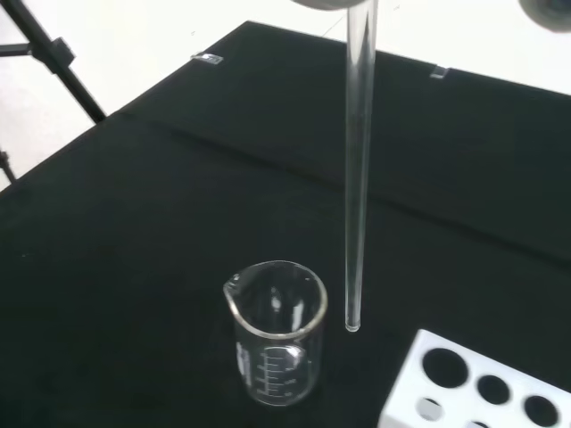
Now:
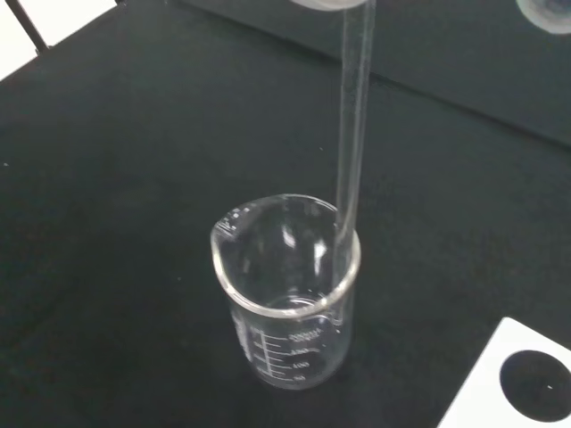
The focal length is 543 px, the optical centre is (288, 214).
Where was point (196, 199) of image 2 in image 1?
[187, 274]
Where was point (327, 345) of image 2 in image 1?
[307, 364]
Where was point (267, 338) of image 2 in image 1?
[269, 359]
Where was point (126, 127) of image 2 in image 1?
[121, 222]
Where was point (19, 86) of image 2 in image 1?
[23, 193]
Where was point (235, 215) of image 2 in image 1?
[236, 278]
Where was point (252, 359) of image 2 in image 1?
[252, 384]
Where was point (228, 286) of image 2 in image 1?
[243, 321]
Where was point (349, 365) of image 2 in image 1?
[319, 384]
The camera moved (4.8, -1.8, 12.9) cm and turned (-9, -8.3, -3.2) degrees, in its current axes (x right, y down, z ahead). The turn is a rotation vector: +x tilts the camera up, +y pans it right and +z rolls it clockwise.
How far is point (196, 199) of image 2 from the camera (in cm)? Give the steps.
In image 1: (187, 274)
Lens distortion: small
Corrected for the turn = (187, 274) rotated by (9, 8.3, 3.2) degrees = (266, 185)
Parallax in x = 266 - 196 = 70 px
Pixels from centre = 266 - 288 = -22 px
Depth = (focal length × move right - pixels from centre × move ahead) / parallax = (543 × 4.8 - (-22) × 12.9) / 70 = (2606.4 - (-283.8)) / 70 = 2890.2 / 70 = 41.3 cm
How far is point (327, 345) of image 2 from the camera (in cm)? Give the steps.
In image 1: (307, 364)
Lens distortion: small
Corrected for the turn = (307, 364) rotated by (9, 8.3, 3.2) degrees = (379, 280)
Parallax in y = 280 - 345 = -65 px
Pixels from centre = 280 - 214 = 66 px
Depth = (focal length × move down - pixels from centre × move ahead) / parallax = (543 × (-1.8) - 66 × 12.9) / (-65) = (-977.4 - 851.4) / (-65) = -1828.8 / (-65) = 28.1 cm
